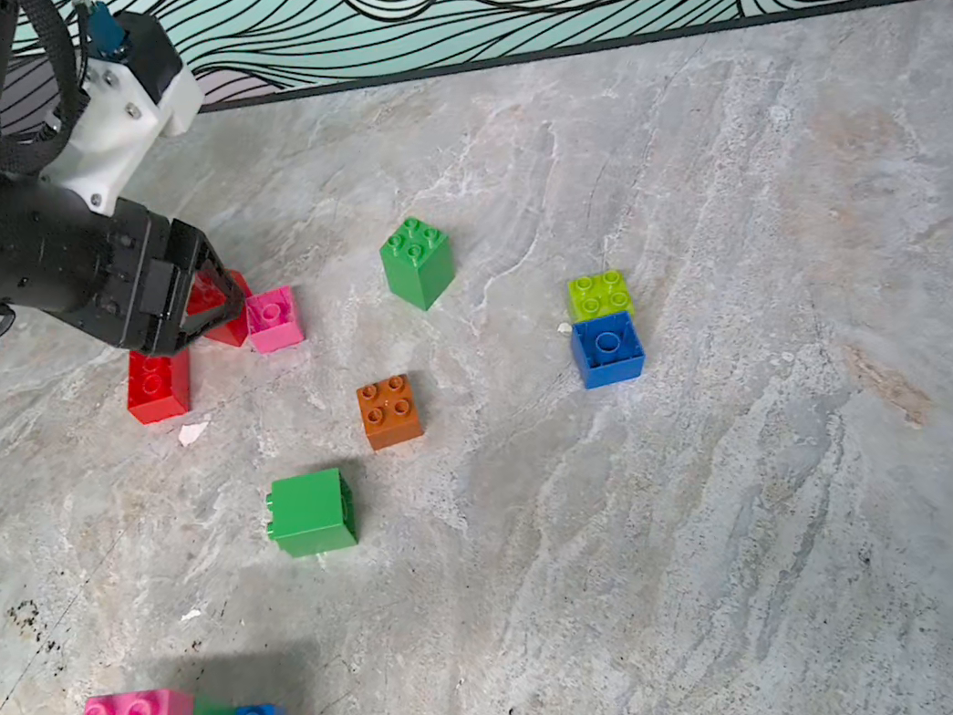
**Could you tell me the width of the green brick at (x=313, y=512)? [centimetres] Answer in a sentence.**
Side to side, the width of the green brick at (x=313, y=512) is about 4.6 cm.

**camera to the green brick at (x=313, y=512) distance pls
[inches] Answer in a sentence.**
Relative to the camera, the green brick at (x=313, y=512) sits at a depth of 13.0 in.

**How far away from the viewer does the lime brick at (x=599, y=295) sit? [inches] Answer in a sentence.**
The lime brick at (x=599, y=295) appears at a camera distance of 14.8 in.

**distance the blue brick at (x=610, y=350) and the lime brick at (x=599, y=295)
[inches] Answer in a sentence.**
The 3D distance between the blue brick at (x=610, y=350) and the lime brick at (x=599, y=295) comes to 1.5 in.

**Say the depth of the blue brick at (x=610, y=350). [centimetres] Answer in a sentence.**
The blue brick at (x=610, y=350) has a depth from the camera of 35.7 cm.

